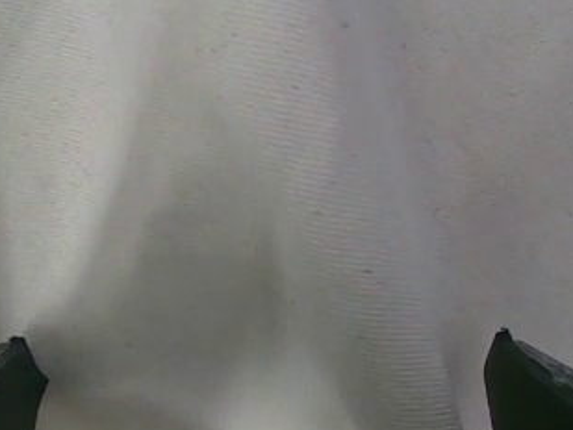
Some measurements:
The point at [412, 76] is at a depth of 142 millimeters.
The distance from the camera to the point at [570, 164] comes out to 150 millimeters.
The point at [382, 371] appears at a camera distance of 144 millimeters.
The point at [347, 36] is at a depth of 135 millimeters.
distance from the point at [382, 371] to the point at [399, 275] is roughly 18 millimeters
